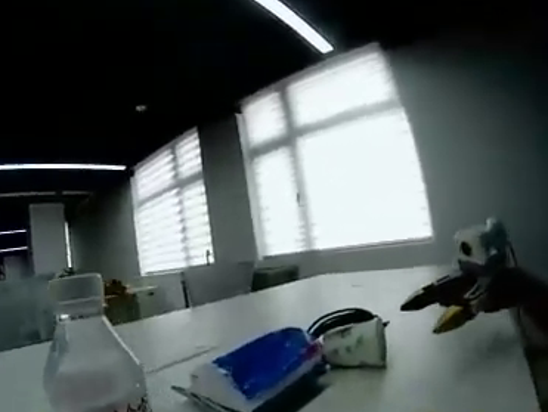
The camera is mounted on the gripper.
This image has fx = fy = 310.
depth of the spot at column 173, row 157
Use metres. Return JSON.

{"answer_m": 4.27}

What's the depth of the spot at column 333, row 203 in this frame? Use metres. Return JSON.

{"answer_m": 2.86}

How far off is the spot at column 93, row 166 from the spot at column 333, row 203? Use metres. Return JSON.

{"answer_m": 3.64}

